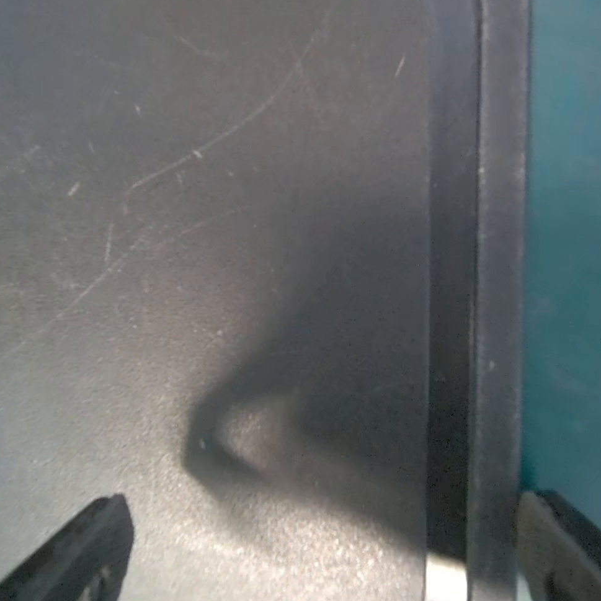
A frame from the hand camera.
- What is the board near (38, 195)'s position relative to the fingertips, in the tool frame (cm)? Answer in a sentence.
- Shift 7.8 cm to the left, 6.1 cm up and 5.0 cm forward.
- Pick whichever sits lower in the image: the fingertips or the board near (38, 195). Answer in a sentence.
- In the image, the fingertips appear lower than the board near (38, 195).
